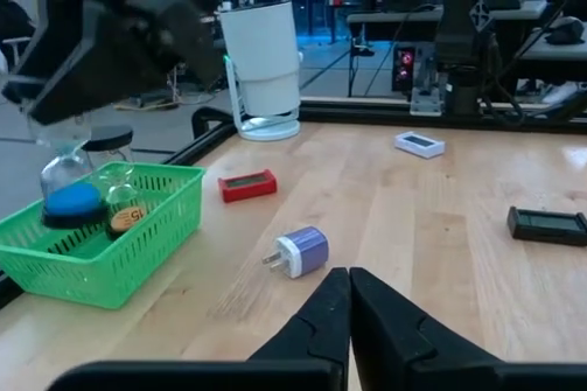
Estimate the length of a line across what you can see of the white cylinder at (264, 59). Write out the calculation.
Actual size ≈ 9.6 cm
Edge pixels: (233, 65), (298, 54)
Apparent size = √((298 − 233)² + (65 − 54)²) = 66 px
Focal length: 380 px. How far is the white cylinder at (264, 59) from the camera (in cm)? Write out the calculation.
Distance from the camera = focal length × actual size / apparent size = 380 × 9.6 / 66 = 55.3 cm
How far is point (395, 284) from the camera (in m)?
0.29
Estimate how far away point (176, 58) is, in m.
0.23
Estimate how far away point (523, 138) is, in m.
0.56
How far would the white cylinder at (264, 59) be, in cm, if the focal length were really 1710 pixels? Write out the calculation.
Distance from the camera = focal length × actual size / apparent size = 1710 × 9.6 / 66 = 248.7 cm
